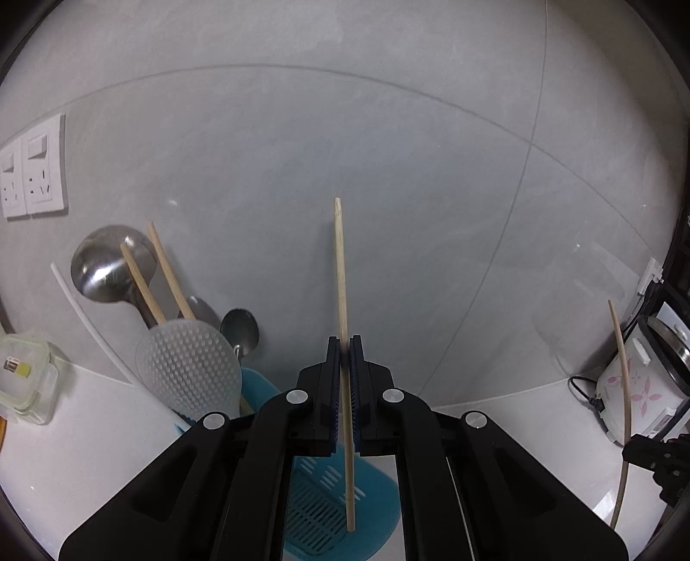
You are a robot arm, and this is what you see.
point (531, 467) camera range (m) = 0.040
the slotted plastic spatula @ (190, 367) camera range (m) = 0.131
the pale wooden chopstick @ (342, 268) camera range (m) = 0.144
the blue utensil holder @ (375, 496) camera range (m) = 0.143
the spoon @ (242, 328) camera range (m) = 0.180
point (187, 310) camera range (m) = 0.155
